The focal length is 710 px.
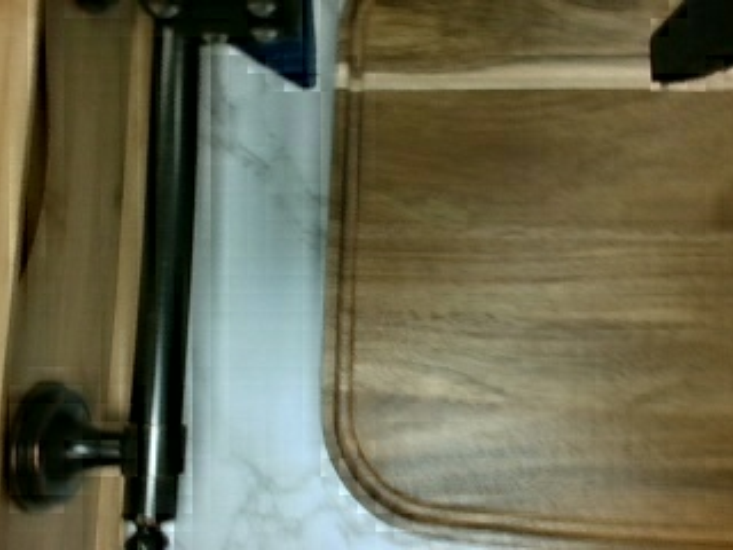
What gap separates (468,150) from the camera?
14.44 inches

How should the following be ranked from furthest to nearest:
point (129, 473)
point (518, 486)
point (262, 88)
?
point (262, 88)
point (518, 486)
point (129, 473)

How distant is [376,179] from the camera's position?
368mm

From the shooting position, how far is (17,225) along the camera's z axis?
0.253 meters

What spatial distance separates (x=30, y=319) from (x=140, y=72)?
0.527 feet

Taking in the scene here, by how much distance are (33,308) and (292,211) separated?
15.0cm

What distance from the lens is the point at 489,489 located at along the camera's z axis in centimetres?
33.6

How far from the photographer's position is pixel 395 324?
35.3 centimetres

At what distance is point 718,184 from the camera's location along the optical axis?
35.5cm

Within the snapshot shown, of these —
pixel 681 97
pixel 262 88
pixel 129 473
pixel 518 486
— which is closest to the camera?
pixel 129 473

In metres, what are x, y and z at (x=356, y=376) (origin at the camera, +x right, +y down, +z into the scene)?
(-0.005, 0.050, 0.349)

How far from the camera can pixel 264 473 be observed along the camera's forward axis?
0.360 metres

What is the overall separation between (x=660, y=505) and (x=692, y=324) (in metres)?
0.085

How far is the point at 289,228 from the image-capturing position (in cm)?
38.3

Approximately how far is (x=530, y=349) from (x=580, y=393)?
3.0cm

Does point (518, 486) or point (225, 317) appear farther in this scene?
point (225, 317)

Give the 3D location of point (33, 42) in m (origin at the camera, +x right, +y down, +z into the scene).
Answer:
(-0.129, -0.090, 0.270)

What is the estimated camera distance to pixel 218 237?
385 millimetres

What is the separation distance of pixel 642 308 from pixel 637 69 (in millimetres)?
123

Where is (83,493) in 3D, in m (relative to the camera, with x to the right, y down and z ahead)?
(-0.129, 0.100, 0.320)

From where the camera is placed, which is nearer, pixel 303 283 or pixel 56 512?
pixel 56 512

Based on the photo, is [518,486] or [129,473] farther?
[518,486]

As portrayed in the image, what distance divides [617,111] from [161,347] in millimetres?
252
